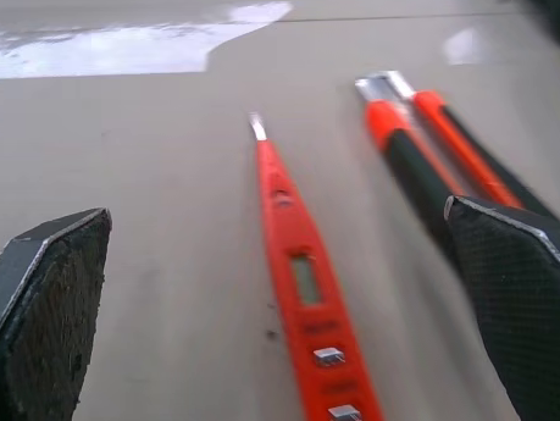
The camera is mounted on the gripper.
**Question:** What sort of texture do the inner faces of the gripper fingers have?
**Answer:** They have a dark, fine-grained, mesh-like texture.

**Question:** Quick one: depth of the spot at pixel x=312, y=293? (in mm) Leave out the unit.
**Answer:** 125

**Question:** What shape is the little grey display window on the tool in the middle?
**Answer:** Rectangular

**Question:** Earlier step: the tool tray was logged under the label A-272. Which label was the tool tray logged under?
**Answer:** Label A-272

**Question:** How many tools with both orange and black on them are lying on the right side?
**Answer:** Two tools

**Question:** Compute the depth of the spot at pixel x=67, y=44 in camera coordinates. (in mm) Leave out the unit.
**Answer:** 201

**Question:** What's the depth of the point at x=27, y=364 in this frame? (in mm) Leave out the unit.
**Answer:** 60

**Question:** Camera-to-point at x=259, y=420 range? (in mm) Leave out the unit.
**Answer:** 110

